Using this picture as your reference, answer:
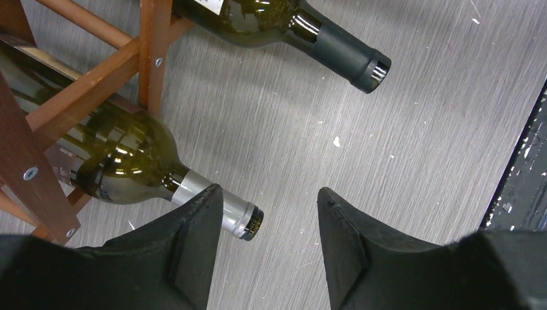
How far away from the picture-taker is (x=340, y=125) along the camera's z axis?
29.4 centimetres

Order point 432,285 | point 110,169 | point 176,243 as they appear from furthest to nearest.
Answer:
point 110,169 > point 176,243 > point 432,285

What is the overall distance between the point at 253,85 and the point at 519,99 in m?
0.283

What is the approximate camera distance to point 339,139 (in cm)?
29.6

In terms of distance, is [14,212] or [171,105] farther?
[171,105]

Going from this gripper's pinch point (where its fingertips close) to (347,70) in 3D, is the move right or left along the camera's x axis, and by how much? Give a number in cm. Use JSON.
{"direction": "right", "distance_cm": 5.4}

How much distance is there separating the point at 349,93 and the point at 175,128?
18.4 centimetres

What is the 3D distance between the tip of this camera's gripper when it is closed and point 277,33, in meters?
0.111

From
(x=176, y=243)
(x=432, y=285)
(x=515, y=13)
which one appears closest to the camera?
(x=432, y=285)

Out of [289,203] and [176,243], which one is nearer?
[176,243]

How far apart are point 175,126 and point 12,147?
0.177 m

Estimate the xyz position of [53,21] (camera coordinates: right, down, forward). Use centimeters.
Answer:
(-21.1, -13.0, 26.5)

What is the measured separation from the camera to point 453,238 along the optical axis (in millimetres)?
319

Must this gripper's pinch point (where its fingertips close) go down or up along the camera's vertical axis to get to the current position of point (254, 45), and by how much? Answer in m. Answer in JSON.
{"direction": "up", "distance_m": 0.098}

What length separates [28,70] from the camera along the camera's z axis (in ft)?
0.577

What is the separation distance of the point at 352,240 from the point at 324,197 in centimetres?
4.9

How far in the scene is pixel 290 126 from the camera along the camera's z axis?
29.2 centimetres

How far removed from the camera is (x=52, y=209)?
0.165 meters

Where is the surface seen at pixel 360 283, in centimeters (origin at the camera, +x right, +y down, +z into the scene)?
(2.3, 3.4, 7.4)

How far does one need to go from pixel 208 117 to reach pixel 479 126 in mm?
291

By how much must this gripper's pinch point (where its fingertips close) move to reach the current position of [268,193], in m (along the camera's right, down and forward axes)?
(-0.003, 0.022, 0.154)

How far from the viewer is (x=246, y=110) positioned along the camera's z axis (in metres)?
0.288

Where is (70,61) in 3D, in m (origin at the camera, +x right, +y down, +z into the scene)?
(-0.200, -0.094, 0.271)

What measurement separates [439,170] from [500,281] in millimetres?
315

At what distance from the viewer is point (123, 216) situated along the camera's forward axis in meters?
0.302

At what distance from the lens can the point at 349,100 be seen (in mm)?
289
